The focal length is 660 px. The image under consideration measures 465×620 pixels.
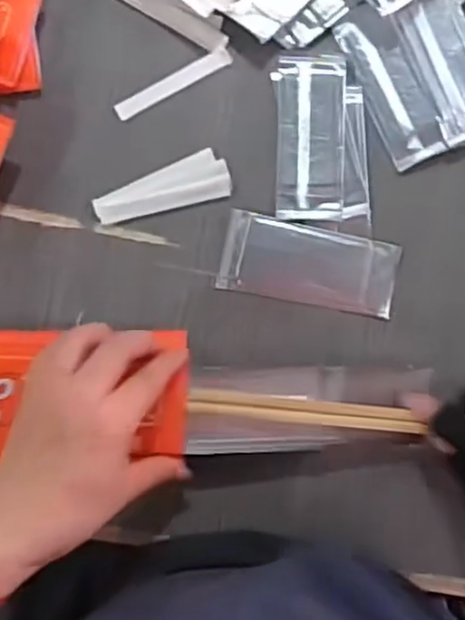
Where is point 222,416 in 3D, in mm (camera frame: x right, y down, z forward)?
(-4, 69, 462)

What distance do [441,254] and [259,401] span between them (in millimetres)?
169

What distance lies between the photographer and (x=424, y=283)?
18.60 inches

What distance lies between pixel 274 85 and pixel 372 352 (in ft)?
0.674

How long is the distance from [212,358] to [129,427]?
10.7cm

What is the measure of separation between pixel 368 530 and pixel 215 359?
0.158 metres

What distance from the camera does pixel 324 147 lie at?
1.523 ft

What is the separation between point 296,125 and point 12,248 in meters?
0.218

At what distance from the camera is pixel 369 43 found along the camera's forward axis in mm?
461

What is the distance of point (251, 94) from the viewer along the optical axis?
1.530ft

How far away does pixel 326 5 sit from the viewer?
458 millimetres

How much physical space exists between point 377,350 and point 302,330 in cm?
5.6

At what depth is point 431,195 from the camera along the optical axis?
1.535ft

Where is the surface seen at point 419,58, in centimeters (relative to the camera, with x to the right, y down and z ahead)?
(13.8, -18.7, 45.7)

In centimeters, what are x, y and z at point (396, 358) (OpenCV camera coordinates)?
(11.9, 3.3, 47.2)

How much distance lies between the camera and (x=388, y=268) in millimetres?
469

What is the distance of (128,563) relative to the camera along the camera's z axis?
1.608 feet

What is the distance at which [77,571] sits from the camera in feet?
1.656
